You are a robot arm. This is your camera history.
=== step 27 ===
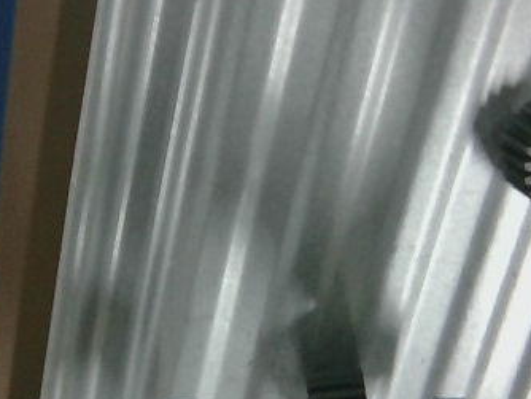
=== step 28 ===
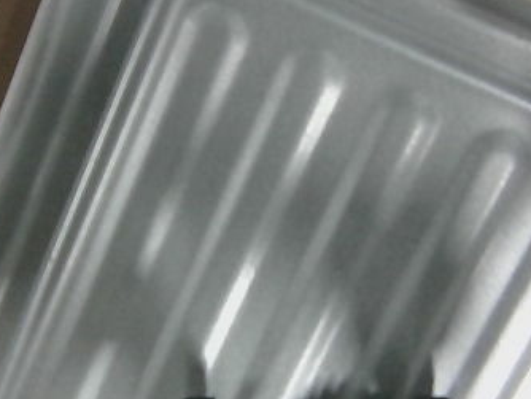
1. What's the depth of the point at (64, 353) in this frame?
6.2 inches
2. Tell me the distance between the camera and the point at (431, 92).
5.6 inches
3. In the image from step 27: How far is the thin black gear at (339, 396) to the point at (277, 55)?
2.8 inches
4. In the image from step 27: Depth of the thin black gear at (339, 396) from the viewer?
6.1 inches
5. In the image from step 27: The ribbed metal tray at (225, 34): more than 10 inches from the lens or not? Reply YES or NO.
NO
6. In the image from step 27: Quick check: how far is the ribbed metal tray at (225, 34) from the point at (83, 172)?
1.5 inches
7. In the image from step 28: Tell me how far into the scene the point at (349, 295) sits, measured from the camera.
6.0 inches
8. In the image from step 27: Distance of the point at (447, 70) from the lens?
5.8 inches
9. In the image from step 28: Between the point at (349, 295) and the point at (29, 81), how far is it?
3.0 inches
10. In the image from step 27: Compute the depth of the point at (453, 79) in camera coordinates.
5.8 inches
